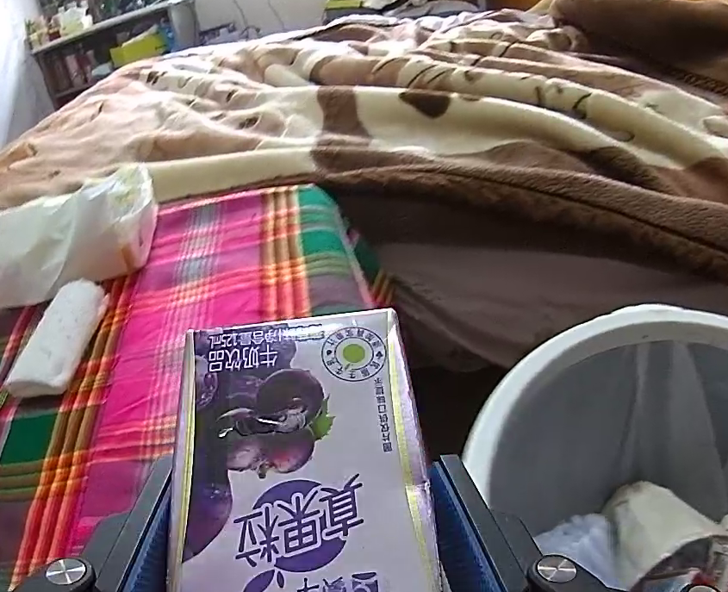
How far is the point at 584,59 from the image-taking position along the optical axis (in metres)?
0.926

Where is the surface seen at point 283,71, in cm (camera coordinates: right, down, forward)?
(-16.3, -48.4, 106.6)

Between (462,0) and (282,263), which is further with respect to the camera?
(462,0)

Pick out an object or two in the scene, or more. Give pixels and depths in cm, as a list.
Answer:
- brown blanket (488, 136): 63.2 cm

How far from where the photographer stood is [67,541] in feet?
0.649

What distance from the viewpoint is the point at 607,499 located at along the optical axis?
295 millimetres

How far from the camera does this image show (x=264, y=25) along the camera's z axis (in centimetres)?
236.9

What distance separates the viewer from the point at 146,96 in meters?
1.141

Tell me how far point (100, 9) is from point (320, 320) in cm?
269.4

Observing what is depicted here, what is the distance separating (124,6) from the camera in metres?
2.058

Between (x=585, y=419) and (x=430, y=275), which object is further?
(x=430, y=275)

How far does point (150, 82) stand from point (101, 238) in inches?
45.06

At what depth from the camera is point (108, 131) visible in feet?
2.967

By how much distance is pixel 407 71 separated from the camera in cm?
80.2

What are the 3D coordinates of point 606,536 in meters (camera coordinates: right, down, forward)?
(0.107, 0.099, 0.195)

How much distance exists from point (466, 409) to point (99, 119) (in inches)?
36.58

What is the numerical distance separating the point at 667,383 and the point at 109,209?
0.386 metres

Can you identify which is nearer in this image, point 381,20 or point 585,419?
point 585,419
